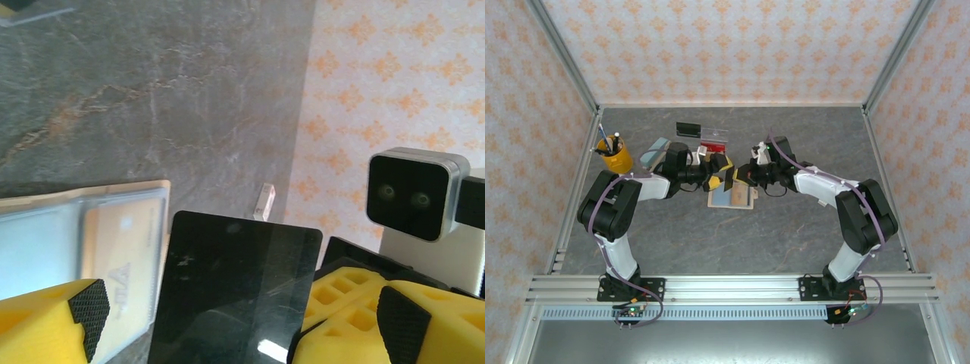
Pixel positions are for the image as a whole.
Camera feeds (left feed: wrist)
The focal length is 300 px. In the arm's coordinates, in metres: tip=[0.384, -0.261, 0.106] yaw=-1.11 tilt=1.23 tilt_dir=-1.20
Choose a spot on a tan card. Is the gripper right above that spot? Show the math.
Tan card: pixel (122, 251)
Spot straight below the gripper: (48, 236)
Error right in the image ≈ 0.031 m
Error up in the image ≈ -0.036 m
Image right, in the arm's axes = (cos(yaw), sin(yaw)) = (cos(-1.11), sin(-1.11)) = (0.445, -0.896)
Image up, in the arm's axes = (-sin(yaw), cos(yaw)) = (0.896, 0.445)
Move = error right × image right + error up × image up = 0.031 × (0.445, -0.896) + (-0.036) × (0.896, 0.445) = (-0.018, -0.044) m
Goal = tip + move = (0.384, -0.261) + (-0.018, -0.044) = (0.366, -0.305) m
Distance to move = √((-0.018)² + (-0.044)²) = 0.048 m
Lined up (within 0.02 m)? 0.048 ≥ 0.02, so no
